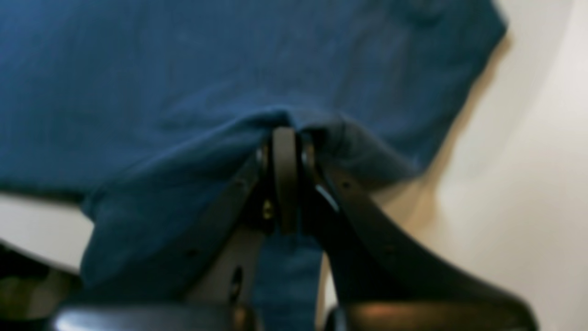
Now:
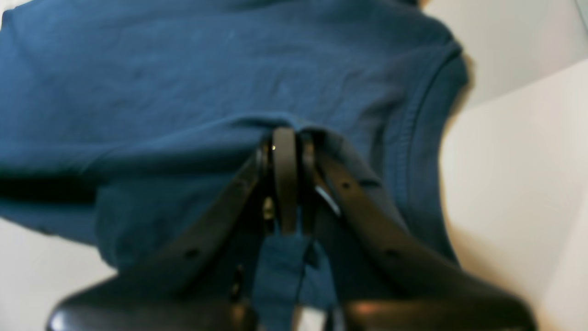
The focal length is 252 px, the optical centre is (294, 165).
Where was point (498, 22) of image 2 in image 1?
out of view
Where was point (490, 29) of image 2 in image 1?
out of view
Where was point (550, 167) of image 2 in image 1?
out of view
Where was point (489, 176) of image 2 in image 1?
out of view
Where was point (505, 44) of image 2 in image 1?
out of view
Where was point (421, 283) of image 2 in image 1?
on the gripper
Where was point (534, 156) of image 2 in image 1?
out of view
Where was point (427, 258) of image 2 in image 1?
on the gripper
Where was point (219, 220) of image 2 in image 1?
on the gripper
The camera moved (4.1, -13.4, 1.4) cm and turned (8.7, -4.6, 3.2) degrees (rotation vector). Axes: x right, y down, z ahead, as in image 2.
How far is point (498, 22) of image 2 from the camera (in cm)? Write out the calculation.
In image 1: out of view, so can't triangulate
Depth by eye ≈ 19.2 cm
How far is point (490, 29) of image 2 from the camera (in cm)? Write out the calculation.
In image 1: out of view, so can't triangulate
Depth by eye ≈ 19.2 cm
